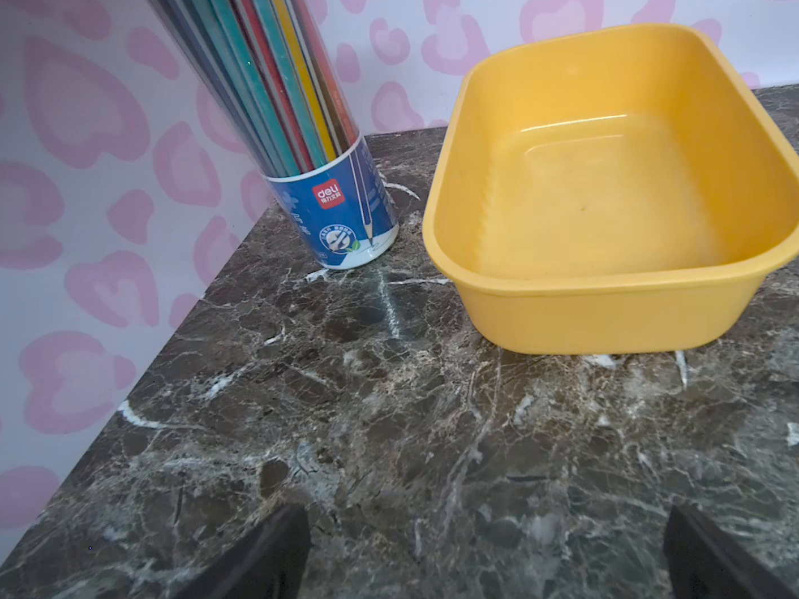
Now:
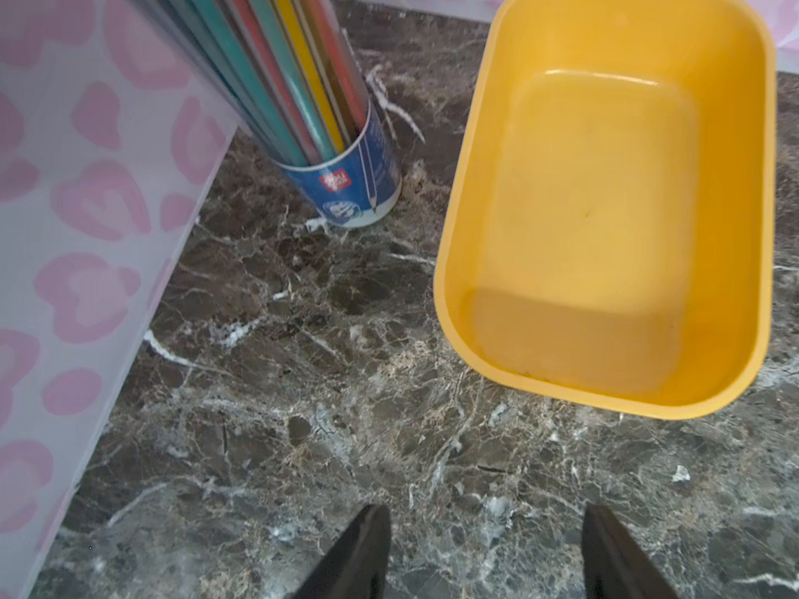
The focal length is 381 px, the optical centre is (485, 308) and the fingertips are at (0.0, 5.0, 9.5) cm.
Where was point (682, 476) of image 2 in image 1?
out of view
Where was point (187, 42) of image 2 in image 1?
[194, 25]
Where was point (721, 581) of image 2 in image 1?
out of view
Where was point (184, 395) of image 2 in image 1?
[143, 462]
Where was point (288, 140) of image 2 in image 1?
[281, 141]
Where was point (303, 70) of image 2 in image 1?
[293, 62]
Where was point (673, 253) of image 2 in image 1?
[683, 218]
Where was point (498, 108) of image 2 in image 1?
[479, 145]
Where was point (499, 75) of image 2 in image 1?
[475, 116]
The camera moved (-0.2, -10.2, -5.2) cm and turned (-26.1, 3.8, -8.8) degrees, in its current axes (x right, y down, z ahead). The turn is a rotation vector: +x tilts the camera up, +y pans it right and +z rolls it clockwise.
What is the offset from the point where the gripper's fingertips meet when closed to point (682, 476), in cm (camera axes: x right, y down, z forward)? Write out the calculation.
In image 1: out of view, so can't triangulate
Depth by eye ≈ 22.6 cm
Right of the camera ≈ 11.7 cm
Down from the camera ≈ 9.4 cm
Offset = (right, down, depth) - fingertips = (11.7, 9.4, 22.6) - (0.0, 5.0, 9.5) = (11.7, 4.4, 13.1) cm
Between the fingers? no
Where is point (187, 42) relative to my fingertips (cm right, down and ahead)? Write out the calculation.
In image 1: (194, 25)
Lens distortion: small
With the camera's turn undone = (194, 25) rotated by (26.1, -3.8, 8.8) degrees = (-20, -609)
Shift in y = -609 - 42 = -651 px
Pixels from centre = -609 - 308 = -917 px
Depth = (focal length × move down - pixels from centre × move ahead) / shift = (381 × (-10.2) - (-917) × (-5.2)) / (-651) = (-3886.2 - 4768.4) / (-651) = -8654.6 / (-651) = 13.3 cm
Right of the camera ≈ -10.4 cm
Down from the camera ≈ -8.8 cm
Offset = (right, down, depth) - fingertips = (-10.4, -8.8, 13.3) - (0.0, 5.0, 9.5) = (-10.4, -13.8, 3.8) cm
Between the fingers? no
